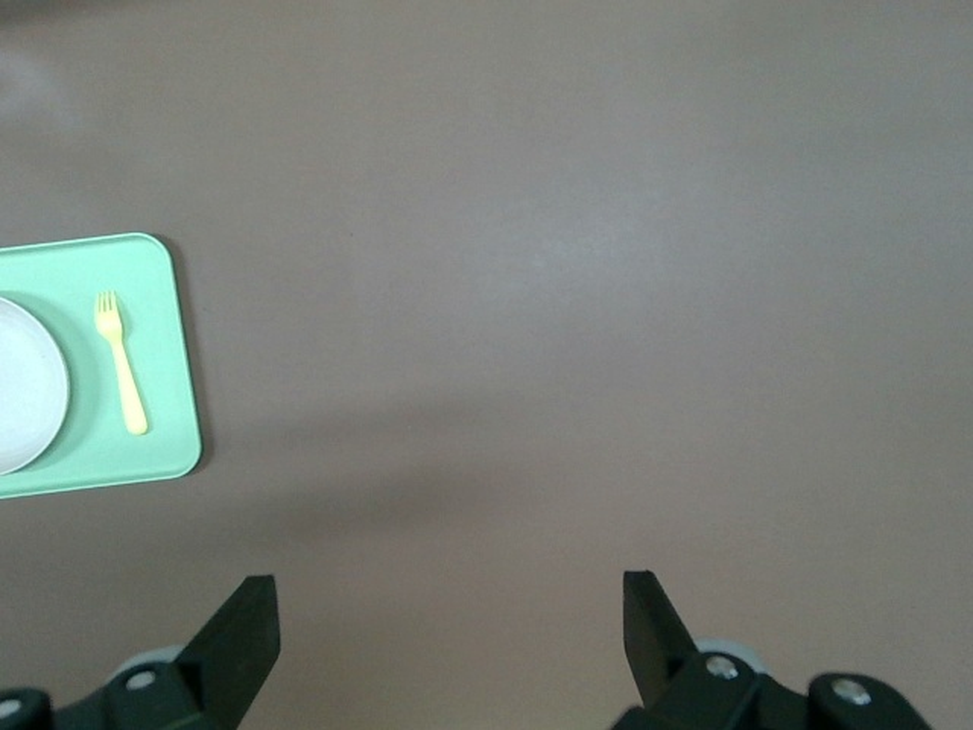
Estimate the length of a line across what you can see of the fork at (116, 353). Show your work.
True size ≈ 15.7 cm
Edges: (101, 292), (136, 434)
Apparent size = √((136 − 101)² + (434 − 292)²) = 146 px
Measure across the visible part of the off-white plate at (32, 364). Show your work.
True size ≈ 15.3 cm
Edges: (34, 318), (34, 458)
Apparent size = 458 − 318 = 140 px
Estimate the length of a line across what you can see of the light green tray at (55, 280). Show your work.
True size ≈ 26.8 cm
Edges: (74, 241), (102, 486)
Apparent size = √((102 − 74)² + (486 − 241)²) = 247 px
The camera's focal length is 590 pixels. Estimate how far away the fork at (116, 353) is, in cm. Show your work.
Distance from the camera = focal length × true size / apparent size = 590 × 15.7 / 146 = 63.4 cm
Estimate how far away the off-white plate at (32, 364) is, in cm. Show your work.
Distance from the camera = focal length × true size / apparent size = 590 × 15.3 / 140 = 64.5 cm
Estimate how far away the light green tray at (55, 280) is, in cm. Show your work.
Distance from the camera = focal length × true size / apparent size = 590 × 26.8 / 247 = 64.0 cm
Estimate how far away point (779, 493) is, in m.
0.65
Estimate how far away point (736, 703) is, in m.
0.09
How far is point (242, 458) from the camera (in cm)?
64.9
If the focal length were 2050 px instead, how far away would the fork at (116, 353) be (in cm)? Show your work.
Distance from the camera = focal length × true size / apparent size = 2050 × 15.7 / 146 = 220.4 cm
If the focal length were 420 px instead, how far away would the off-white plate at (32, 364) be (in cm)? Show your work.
Distance from the camera = focal length × true size / apparent size = 420 × 15.3 / 140 = 45.9 cm
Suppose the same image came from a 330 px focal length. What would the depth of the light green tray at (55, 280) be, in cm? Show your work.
Distance from the camera = focal length × true size / apparent size = 330 × 26.8 / 247 = 35.8 cm
